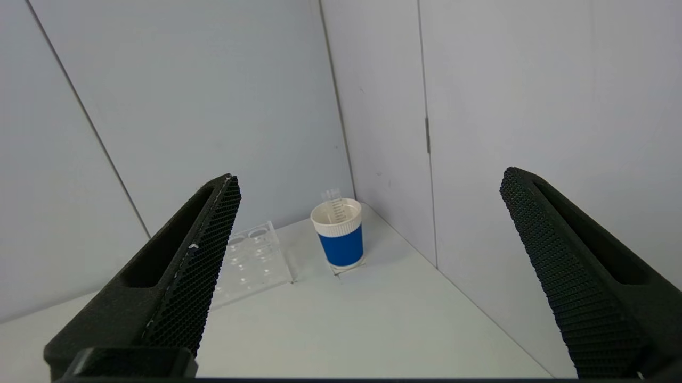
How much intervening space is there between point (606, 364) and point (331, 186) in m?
0.650

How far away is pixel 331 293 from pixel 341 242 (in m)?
0.074

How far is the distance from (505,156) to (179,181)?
1.717ft

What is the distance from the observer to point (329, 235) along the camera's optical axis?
0.497m

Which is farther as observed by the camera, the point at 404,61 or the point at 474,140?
the point at 404,61

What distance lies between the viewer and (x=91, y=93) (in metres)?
0.512

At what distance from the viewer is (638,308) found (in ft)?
0.227

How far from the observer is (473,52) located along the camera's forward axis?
0.983 feet

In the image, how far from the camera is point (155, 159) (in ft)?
1.893

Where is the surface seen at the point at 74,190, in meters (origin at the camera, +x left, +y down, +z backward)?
(0.430, -0.009, -0.551)

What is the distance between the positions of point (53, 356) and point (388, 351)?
377mm

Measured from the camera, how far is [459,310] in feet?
1.408

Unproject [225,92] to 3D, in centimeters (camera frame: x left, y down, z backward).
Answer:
(19.7, -17.3, -57.9)

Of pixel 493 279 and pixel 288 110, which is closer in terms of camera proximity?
pixel 493 279

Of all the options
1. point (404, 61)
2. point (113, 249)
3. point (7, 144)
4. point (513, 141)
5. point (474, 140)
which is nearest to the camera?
point (513, 141)

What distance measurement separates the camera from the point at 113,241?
60.0 cm

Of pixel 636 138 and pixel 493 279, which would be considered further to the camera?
pixel 493 279

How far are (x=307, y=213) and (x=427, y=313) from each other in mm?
356

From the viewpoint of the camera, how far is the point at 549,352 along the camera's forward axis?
0.330 metres

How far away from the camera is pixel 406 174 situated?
1.621 feet

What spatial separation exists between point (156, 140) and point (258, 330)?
1.149 ft

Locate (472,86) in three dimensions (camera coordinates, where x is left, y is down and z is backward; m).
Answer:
(-0.117, -0.099, -0.312)

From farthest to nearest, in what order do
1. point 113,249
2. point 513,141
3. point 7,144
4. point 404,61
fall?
point 113,249 > point 7,144 > point 404,61 > point 513,141
